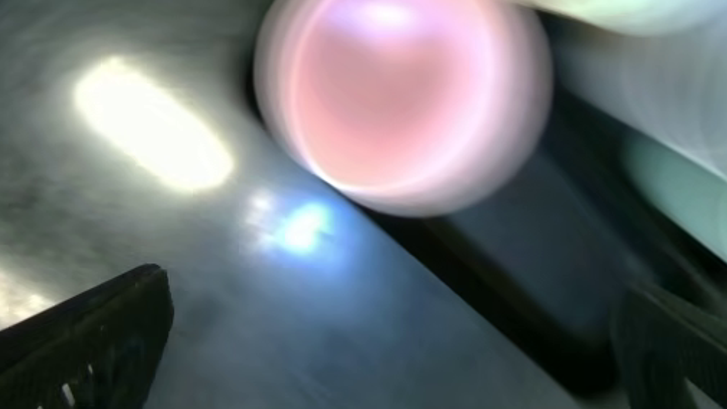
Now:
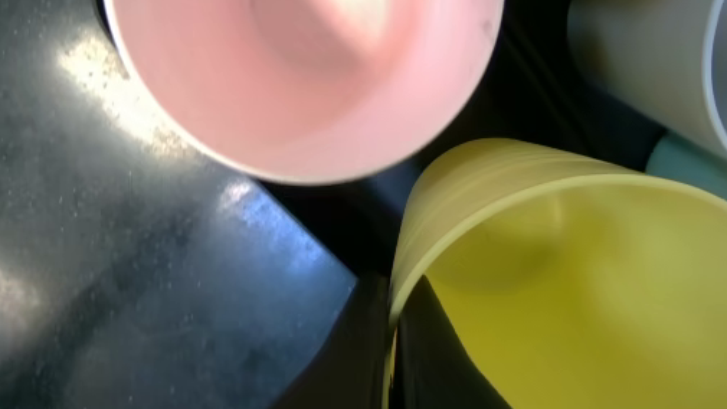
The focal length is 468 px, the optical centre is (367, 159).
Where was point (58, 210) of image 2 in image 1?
[175, 236]
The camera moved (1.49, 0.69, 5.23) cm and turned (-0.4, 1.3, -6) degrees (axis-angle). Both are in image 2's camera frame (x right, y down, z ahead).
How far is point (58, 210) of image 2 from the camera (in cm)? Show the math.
Match in image 1: (175, 236)
Lens distortion: small
With the camera's turn undone = (175, 236) rotated by (0.4, -1.3, 6) degrees = (156, 212)
Parallax in x = 156 - 58 = 98 px
Pixels from centre = 156 - 367 = -211 px
Depth = (focal length * move right - pixels from centre * move ahead) / parallax = (468 * 1.49 - (-211) * 5.23) / 98 = (697.32 - (-1103.53)) / 98 = 1800.85 / 98 = 18.4 cm
